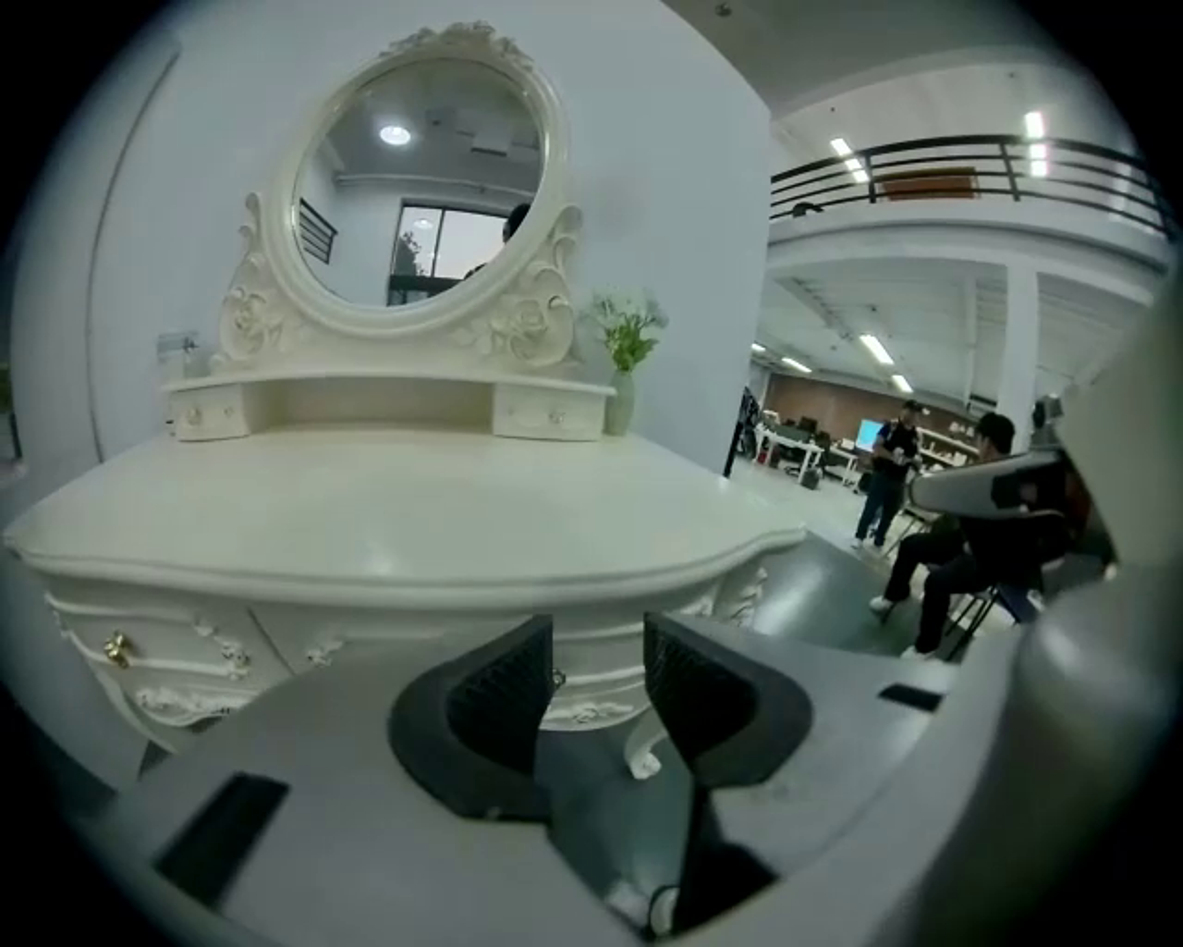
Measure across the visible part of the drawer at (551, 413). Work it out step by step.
True span ~ 16.7 cm
Edges: (494, 409), (603, 417)
Span in the image = sqrt((603 - 494)**2 + (417 - 409)**2) = 109 px
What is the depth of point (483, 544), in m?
0.160
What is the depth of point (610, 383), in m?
0.501
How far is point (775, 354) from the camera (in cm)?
404.3
